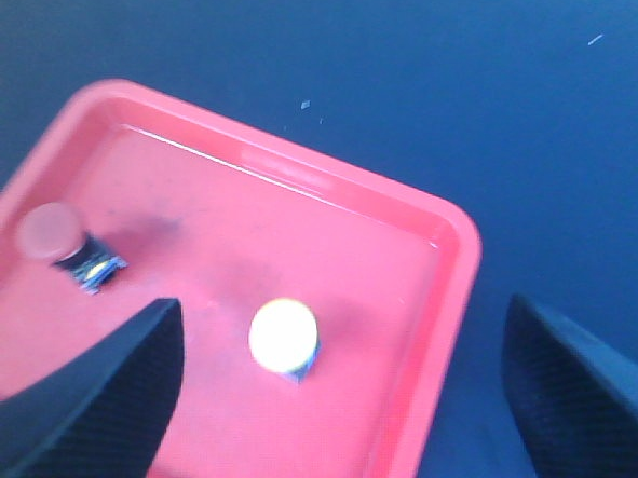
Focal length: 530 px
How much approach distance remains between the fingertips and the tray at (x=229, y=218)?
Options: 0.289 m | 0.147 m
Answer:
0.289 m
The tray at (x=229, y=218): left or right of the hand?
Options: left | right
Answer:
left
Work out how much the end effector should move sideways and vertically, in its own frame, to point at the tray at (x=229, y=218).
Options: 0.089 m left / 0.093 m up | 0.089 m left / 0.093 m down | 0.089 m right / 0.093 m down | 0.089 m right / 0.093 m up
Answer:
0.089 m left / 0.093 m down
